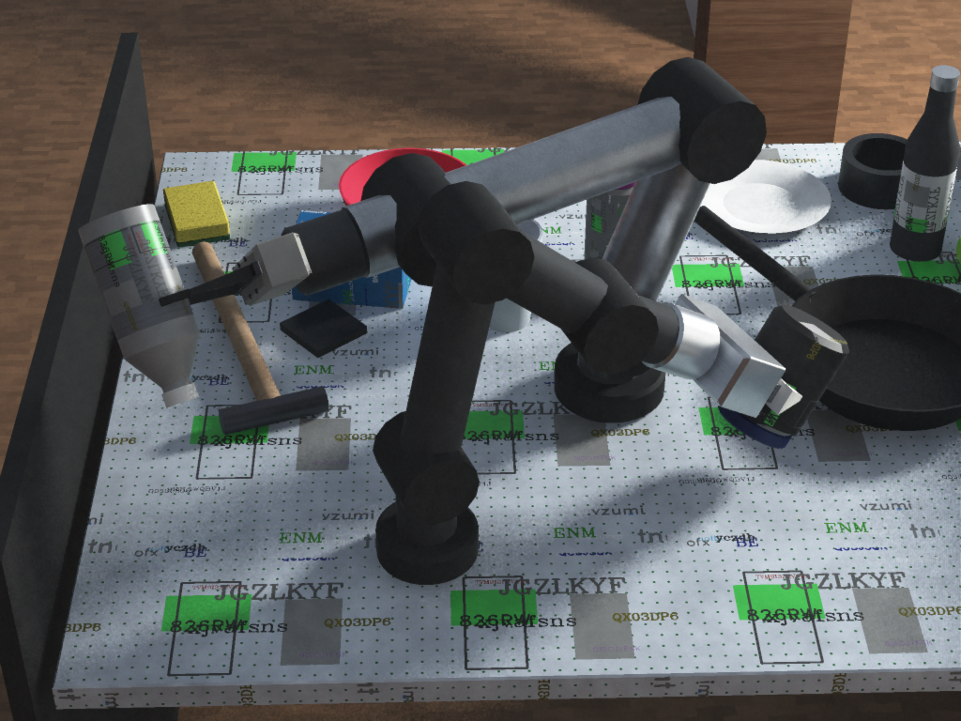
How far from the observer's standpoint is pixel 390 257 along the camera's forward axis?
166.8 centimetres

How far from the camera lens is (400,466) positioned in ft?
5.40

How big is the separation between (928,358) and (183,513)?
80.8 cm

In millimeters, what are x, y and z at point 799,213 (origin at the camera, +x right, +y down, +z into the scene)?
(381, -176, 2201)

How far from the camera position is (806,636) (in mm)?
1657

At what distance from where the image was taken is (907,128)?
3704 millimetres

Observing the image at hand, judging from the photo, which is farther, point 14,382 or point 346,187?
point 14,382

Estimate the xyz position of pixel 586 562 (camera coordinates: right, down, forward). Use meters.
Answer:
(0.099, 0.191, 1.733)

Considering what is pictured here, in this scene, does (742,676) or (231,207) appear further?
(231,207)

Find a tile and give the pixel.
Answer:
(323,328)

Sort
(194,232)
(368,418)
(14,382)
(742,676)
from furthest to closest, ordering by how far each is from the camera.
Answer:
(14,382), (194,232), (368,418), (742,676)

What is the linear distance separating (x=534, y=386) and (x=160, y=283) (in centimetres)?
49.4

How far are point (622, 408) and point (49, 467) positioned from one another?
577mm

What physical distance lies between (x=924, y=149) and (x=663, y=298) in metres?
0.33

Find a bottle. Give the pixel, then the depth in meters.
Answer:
(928, 174), 2.059 meters

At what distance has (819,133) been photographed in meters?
3.50

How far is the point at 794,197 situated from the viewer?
2231 mm

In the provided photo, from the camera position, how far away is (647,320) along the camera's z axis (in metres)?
1.63

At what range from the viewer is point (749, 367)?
1683 millimetres
